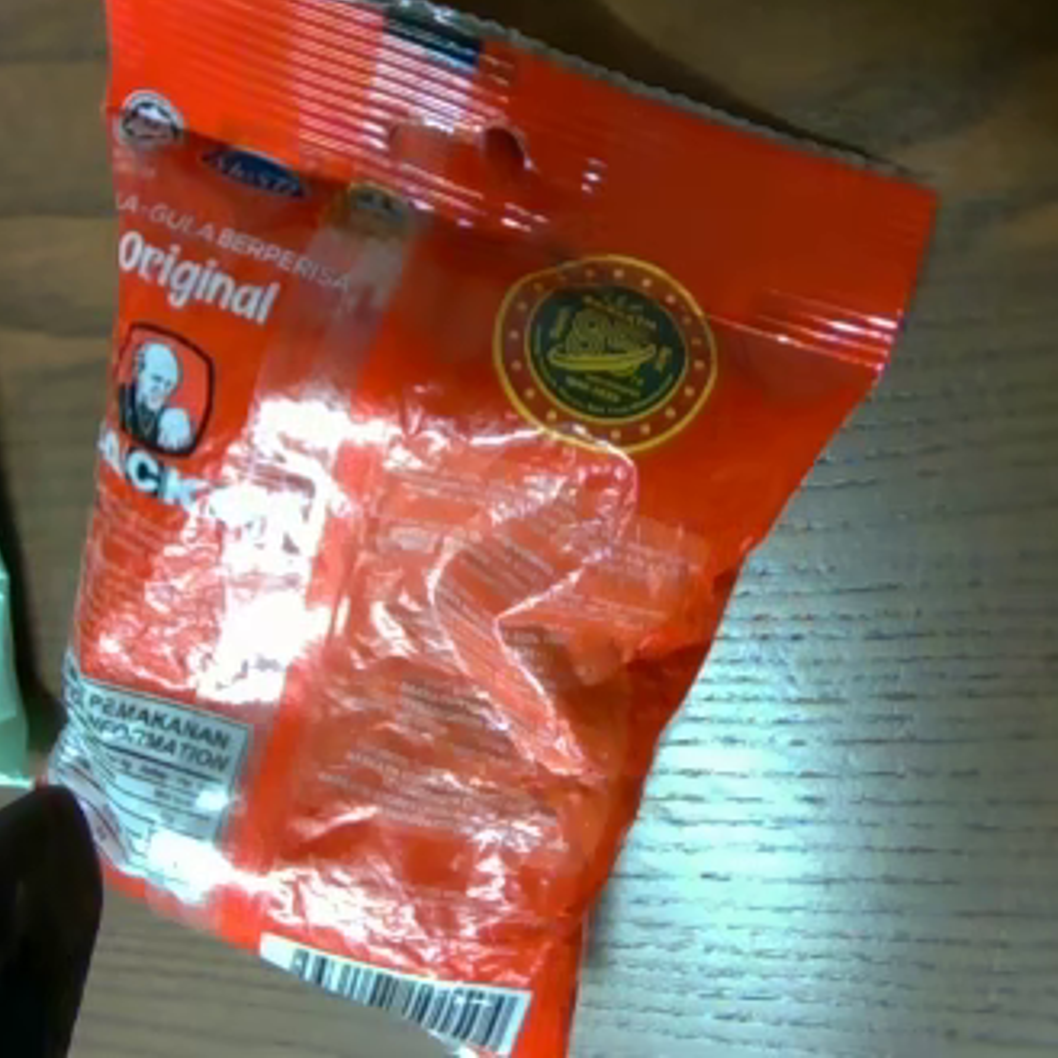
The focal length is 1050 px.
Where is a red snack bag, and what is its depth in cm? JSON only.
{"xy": [435, 512], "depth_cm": 13.9}
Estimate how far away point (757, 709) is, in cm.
17.1
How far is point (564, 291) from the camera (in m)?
0.136
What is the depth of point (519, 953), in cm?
16.2
